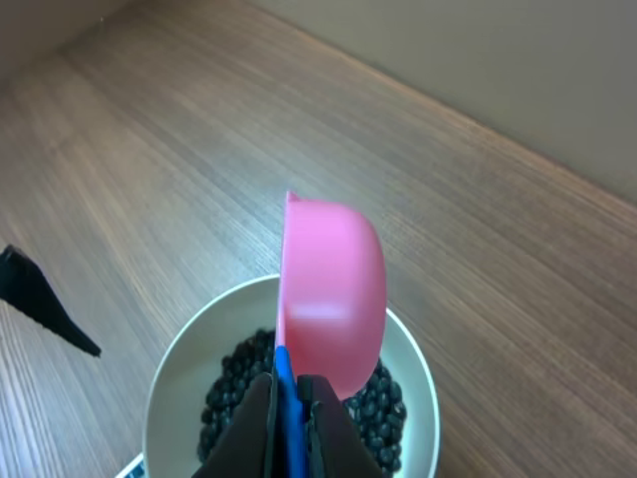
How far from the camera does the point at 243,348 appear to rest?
0.31 metres

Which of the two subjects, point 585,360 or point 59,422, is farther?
point 59,422

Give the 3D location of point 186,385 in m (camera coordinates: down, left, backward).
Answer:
(0.097, 0.087, -0.279)

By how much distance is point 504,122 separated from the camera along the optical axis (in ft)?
1.42

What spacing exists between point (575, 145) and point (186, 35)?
558 mm

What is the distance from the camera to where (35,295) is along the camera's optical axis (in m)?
0.21

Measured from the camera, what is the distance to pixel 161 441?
251 mm

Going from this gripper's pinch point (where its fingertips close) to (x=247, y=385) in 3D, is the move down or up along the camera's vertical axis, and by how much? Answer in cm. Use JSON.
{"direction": "down", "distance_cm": 6.7}

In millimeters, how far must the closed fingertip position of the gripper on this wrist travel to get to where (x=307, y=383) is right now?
10

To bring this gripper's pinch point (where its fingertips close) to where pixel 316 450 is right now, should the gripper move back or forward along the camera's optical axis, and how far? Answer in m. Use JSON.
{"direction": "back", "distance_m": 0.031}

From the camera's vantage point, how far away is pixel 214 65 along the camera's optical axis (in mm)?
597

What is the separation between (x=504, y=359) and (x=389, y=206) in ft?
0.55

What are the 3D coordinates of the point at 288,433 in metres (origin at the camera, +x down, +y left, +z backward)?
(0.035, 0.005, -0.077)

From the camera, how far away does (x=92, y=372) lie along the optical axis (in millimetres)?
382

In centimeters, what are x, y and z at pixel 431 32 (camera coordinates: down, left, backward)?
(-20.4, -11.2, -43.1)

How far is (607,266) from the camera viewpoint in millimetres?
350

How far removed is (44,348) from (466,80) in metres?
0.49

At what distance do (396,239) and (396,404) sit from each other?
162 millimetres

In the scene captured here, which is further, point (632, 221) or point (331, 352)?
point (632, 221)

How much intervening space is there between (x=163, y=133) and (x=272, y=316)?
34.4 centimetres

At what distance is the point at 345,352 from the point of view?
0.406 feet

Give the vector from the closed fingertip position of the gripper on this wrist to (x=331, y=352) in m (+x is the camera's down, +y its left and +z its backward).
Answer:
(-0.003, -0.009, -0.027)

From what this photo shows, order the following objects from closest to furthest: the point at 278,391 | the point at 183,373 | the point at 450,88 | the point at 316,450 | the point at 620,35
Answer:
1. the point at 316,450
2. the point at 278,391
3. the point at 183,373
4. the point at 620,35
5. the point at 450,88

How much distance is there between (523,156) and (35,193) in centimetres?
57.0

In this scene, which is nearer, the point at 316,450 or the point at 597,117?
the point at 316,450

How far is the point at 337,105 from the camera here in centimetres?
50.6

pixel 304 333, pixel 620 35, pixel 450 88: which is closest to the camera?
pixel 304 333
